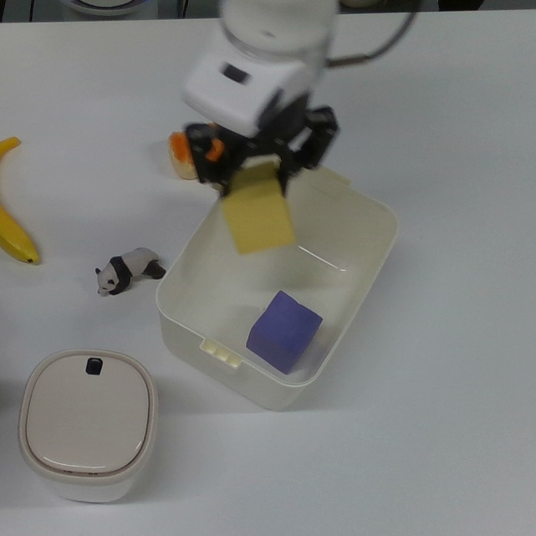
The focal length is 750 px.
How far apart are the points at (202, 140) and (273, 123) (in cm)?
7.9
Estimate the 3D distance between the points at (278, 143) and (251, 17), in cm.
15.6
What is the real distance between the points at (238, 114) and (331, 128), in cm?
16.0
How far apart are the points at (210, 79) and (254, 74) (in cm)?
3.3
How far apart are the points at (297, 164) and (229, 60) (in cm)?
19.0
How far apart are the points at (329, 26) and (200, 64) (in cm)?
9.9
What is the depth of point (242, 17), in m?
0.54
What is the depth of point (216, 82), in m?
0.56
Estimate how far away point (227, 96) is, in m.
0.56
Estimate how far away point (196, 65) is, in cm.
56.8
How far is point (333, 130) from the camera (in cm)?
68.2
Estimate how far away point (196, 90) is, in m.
0.56
